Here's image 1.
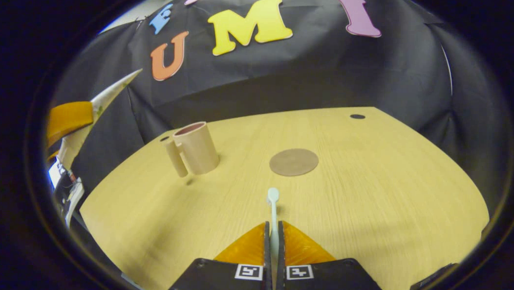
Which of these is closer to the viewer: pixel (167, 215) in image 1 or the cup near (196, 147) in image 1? pixel (167, 215) in image 1
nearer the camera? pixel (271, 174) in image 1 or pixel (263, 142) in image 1 pixel (271, 174) in image 1
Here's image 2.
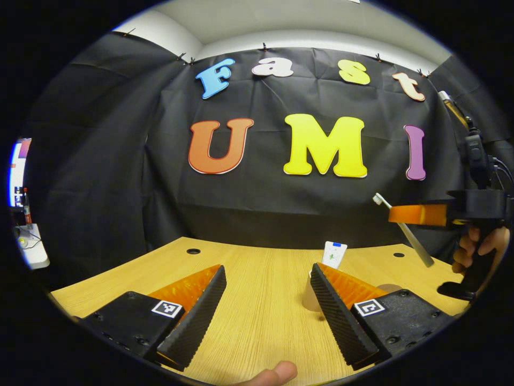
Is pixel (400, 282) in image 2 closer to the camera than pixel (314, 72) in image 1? yes
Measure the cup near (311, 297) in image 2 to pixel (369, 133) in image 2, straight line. around 72.4 cm
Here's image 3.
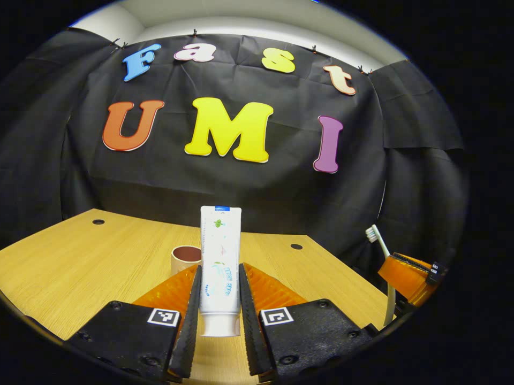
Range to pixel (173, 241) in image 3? around 51.5 cm
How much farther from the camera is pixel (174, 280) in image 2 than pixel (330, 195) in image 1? 16.4 cm
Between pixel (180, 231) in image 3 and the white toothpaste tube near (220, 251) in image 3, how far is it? around 57.3 cm
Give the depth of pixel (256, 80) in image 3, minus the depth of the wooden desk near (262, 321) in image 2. 41.1 cm
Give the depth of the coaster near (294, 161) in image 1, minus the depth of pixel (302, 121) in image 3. -40.7 cm
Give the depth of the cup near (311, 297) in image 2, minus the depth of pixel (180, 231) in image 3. -34.6 cm
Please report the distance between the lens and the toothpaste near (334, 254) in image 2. around 29.5 cm
